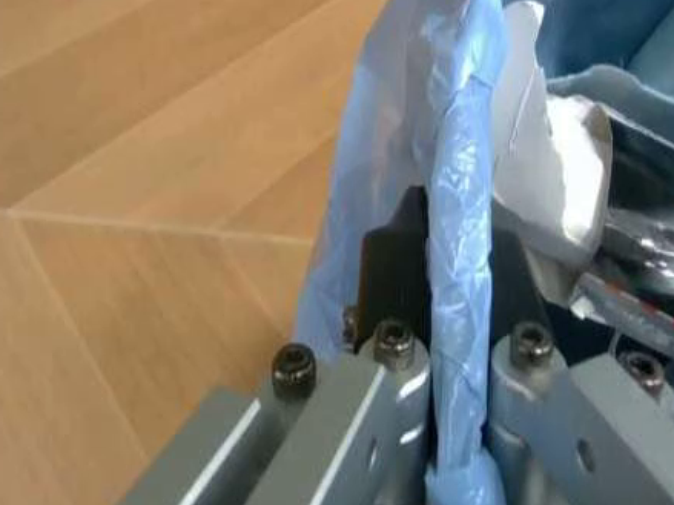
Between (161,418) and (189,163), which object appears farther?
(189,163)

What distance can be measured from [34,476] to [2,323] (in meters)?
0.12

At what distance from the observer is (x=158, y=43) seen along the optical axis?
0.67 m

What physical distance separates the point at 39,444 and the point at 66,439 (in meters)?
0.02

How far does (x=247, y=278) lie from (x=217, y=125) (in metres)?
0.17

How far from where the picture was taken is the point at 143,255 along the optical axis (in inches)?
21.60

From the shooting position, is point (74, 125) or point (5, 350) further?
point (74, 125)

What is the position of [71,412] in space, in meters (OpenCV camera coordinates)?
(-0.238, 0.107, 0.484)

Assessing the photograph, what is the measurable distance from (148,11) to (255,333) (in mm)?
389

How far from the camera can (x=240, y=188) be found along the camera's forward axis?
0.59m

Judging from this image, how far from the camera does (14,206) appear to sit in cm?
56.4

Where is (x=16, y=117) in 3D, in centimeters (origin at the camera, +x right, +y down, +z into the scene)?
(-36.7, -11.8, 61.0)

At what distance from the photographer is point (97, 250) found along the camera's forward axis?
548 mm

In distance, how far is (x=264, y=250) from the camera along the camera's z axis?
0.56 metres

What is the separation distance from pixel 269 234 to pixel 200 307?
94 millimetres

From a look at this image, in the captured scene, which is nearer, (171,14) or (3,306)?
(3,306)

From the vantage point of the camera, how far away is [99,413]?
1.590 ft

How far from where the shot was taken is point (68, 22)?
67.3cm

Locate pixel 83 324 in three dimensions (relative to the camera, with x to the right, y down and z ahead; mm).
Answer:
(-244, 52, 517)

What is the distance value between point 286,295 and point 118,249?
0.18 m

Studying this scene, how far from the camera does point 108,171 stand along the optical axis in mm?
587
